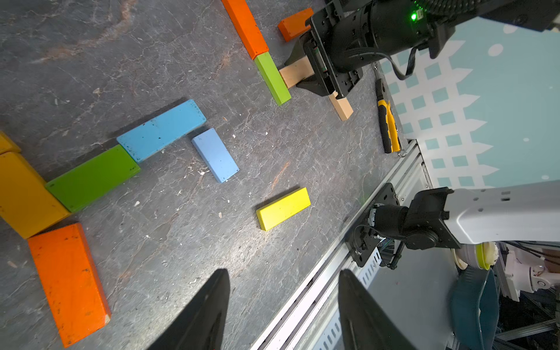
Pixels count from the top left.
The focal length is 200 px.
Please report the left/right offset of the yellow painted block at column 294, row 202 from the gripper.
1.9 cm to the right
Teleop check — nudging the hand 6 cm forward, would it still be short of the green block at column 94, row 178? Return a boolean.
true
From the fingertips, how far forward (along the gripper axis) is the yellow painted block at column 294, row 202?
18.2 cm
In this picture, the green block at column 94, row 178 is left of the gripper or right?
left
